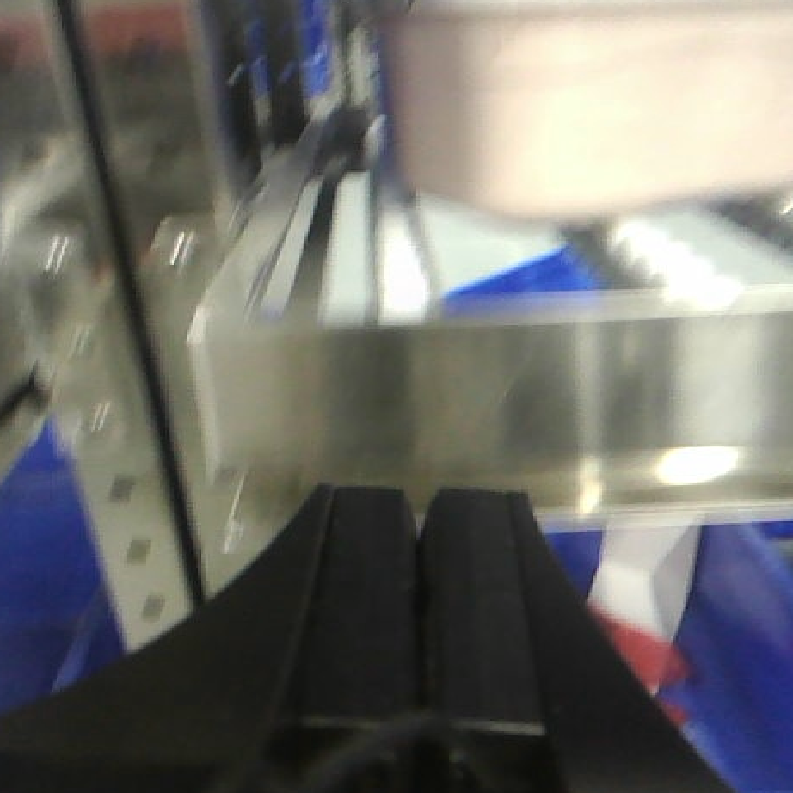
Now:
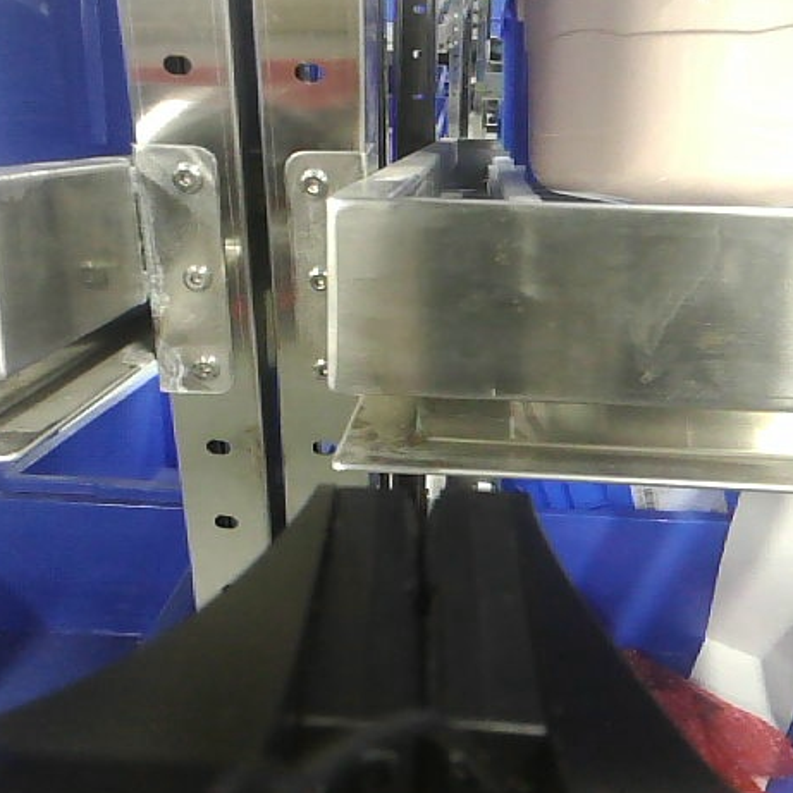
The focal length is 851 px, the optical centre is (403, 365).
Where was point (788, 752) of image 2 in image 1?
[676, 658]
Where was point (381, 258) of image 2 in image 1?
[242, 366]
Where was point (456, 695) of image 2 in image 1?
on the gripper
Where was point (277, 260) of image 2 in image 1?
[155, 321]
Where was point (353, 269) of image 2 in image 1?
[218, 376]
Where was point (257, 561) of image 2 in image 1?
on the gripper
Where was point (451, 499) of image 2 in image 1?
on the gripper
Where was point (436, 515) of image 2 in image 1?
on the gripper
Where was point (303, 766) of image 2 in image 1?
on the gripper
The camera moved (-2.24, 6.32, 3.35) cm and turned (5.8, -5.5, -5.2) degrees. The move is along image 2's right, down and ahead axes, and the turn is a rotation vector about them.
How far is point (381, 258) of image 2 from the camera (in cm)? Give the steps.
In image 1: (242, 366)
Lens distortion: small
With the camera's turn undone = (242, 366) rotated by (-5.8, 5.5, 5.2) degrees = (321, 441)
Shift in y = 441 − 258 = 183 px
Pixels from centre = 441 − 365 = 76 px
Depth = (focal length × move down − pixels from centre × move ahead) ÷ shift = (851 × 6.32 − 76 × 3.35) ÷ 183 = (5378.32 − 254.6) ÷ 183 = 5123.72 ÷ 183 = 28.0 cm
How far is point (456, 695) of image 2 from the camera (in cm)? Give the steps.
In image 1: it moves with the camera, so can't triangulate
Depth by eye ≈ 7.1 cm
